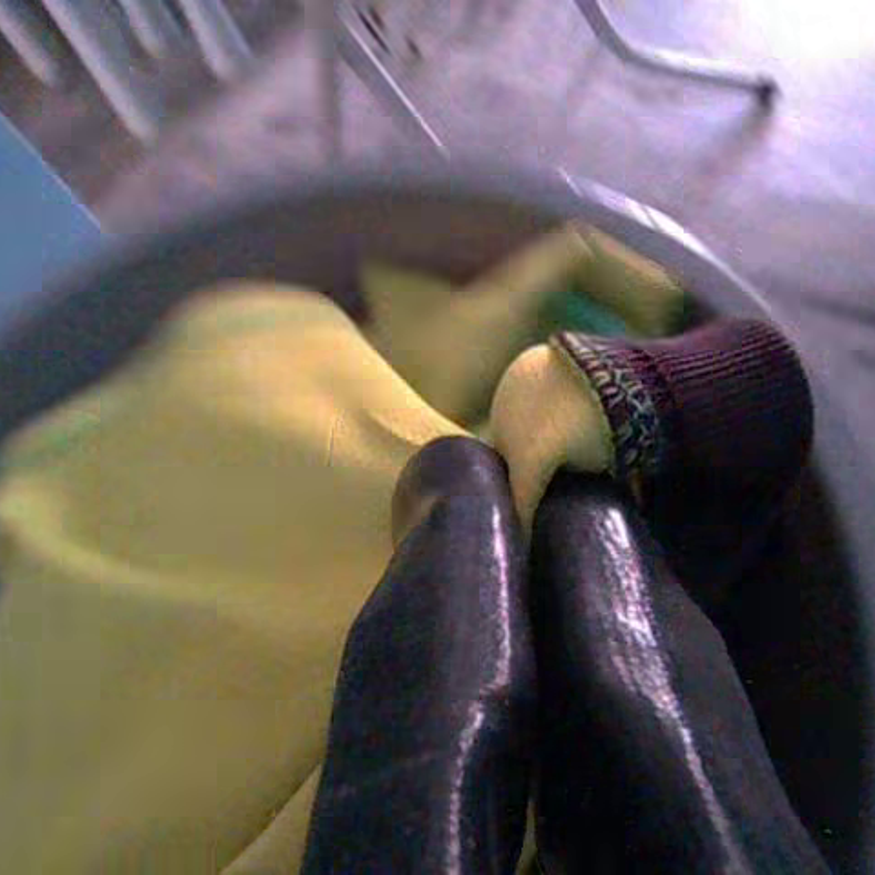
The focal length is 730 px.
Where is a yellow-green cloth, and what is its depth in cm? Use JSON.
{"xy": [225, 442], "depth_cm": 15.1}
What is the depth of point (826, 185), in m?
0.938
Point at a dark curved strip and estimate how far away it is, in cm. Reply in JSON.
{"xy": [443, 664], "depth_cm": 5.7}
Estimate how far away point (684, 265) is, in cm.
18.9
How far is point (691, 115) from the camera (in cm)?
105.1
